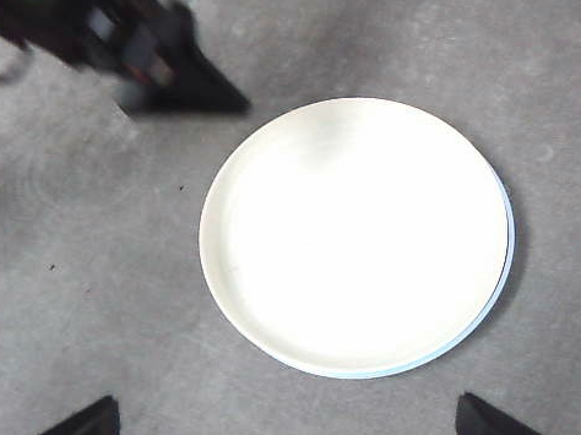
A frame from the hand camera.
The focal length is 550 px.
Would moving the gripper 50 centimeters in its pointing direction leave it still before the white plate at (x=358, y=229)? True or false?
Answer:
false
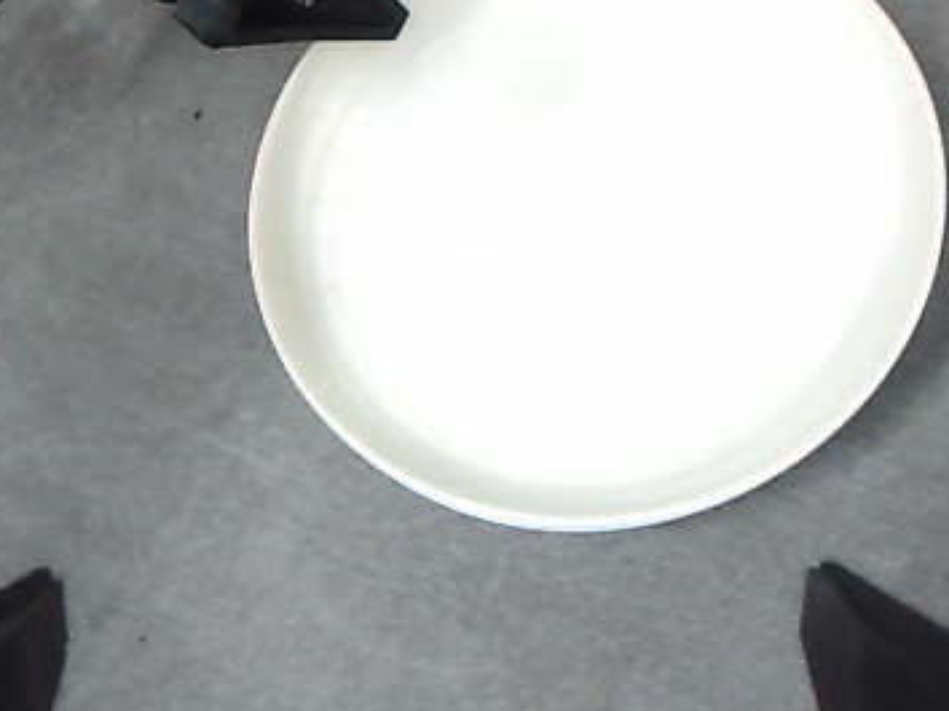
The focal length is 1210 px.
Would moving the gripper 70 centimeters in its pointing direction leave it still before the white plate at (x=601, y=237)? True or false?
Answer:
false
